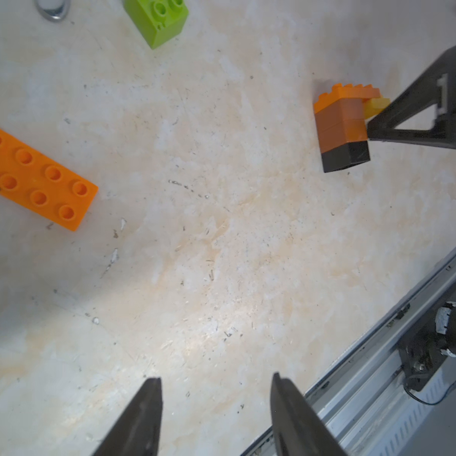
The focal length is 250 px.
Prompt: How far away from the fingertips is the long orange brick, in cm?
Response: 14.6 centimeters

